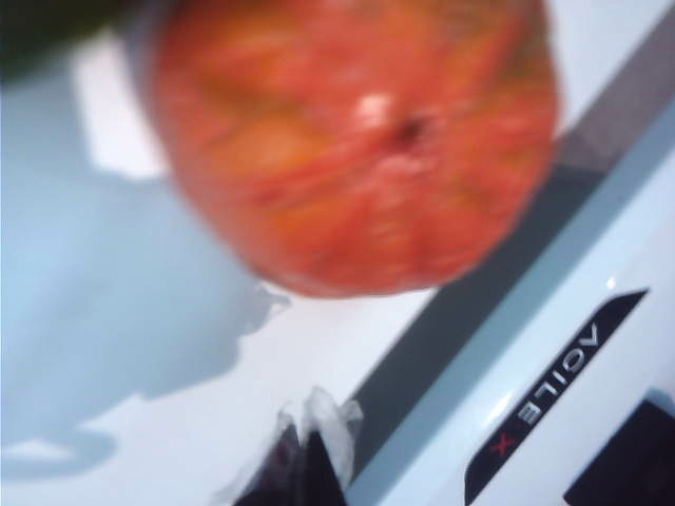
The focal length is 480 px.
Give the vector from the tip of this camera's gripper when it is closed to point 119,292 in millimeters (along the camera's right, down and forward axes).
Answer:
(-49, -28, 29)

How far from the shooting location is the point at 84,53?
3.97 inches

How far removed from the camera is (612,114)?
0.25m

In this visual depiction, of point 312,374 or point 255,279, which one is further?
point 312,374

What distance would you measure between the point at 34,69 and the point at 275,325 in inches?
3.53

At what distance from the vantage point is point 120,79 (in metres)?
0.11

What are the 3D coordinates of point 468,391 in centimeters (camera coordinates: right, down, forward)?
(6.0, 6.7, 23.6)

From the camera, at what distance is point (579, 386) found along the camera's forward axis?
0.26 metres

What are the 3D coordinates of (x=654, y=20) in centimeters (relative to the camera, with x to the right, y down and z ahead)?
(11.0, -8.4, 17.1)

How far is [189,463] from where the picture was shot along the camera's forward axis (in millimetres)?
157

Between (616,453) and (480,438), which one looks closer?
(480,438)

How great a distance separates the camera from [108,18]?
10.0 cm

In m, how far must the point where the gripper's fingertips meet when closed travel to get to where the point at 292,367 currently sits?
0.07

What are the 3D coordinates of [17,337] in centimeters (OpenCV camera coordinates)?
(-8.0, 2.0, 11.7)

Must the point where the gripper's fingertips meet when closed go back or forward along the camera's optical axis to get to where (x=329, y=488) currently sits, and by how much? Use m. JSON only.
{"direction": "back", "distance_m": 0.017}

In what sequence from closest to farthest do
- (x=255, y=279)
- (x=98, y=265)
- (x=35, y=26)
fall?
(x=35, y=26) → (x=98, y=265) → (x=255, y=279)

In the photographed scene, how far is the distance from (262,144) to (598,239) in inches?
8.23

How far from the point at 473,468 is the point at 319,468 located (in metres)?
0.19

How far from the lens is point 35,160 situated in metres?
0.10

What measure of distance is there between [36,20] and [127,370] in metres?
0.09

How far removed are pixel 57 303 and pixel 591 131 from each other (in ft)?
0.84

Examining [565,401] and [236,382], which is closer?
[236,382]

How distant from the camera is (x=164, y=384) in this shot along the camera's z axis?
141mm

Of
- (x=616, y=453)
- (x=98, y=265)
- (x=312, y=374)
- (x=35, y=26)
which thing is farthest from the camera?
(x=616, y=453)

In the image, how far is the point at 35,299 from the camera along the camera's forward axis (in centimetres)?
11.6

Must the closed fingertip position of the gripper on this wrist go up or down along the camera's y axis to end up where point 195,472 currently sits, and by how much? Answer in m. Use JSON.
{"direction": "down", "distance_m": 0.034}

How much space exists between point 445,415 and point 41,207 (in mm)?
196
